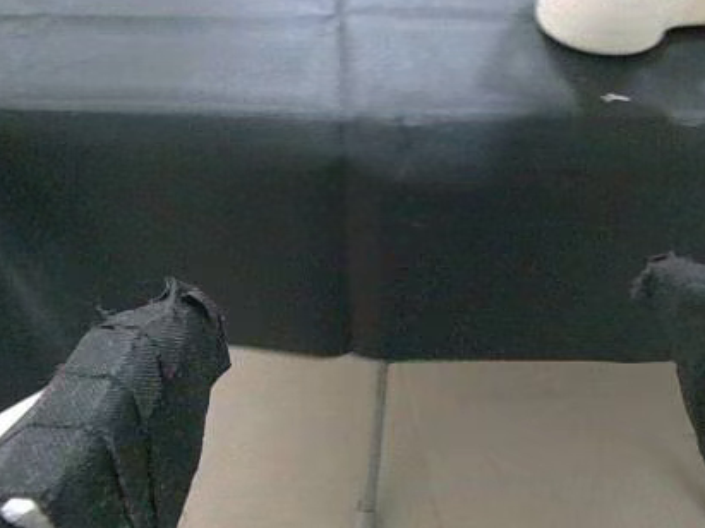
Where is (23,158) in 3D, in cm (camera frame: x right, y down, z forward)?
(-11.0, -3.6, 24.1)

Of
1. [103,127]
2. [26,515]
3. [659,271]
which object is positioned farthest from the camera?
[103,127]

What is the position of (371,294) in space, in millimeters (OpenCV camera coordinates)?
(7, 12, 272)

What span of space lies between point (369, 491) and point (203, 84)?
2.376 feet

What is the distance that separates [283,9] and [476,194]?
0.120 meters

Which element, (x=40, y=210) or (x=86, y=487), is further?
(x=40, y=210)

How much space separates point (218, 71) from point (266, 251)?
6.8cm

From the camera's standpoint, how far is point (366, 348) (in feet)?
0.949

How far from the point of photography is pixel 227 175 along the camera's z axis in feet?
0.802

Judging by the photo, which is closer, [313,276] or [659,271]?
[659,271]

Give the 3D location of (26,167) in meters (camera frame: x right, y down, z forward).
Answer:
(-0.110, -0.033, 0.244)

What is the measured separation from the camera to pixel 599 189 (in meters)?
0.244

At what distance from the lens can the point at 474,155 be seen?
0.238 m

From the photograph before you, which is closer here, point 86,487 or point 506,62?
point 86,487

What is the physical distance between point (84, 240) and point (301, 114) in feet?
0.302

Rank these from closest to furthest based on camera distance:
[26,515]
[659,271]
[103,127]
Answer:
[26,515] → [659,271] → [103,127]

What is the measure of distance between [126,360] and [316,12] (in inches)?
9.56

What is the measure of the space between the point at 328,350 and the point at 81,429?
22.5cm

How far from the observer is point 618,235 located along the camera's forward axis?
0.835ft

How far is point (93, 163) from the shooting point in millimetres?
242

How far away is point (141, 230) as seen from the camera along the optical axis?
0.845 feet

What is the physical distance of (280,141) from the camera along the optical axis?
0.237 m

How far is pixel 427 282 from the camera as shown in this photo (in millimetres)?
268
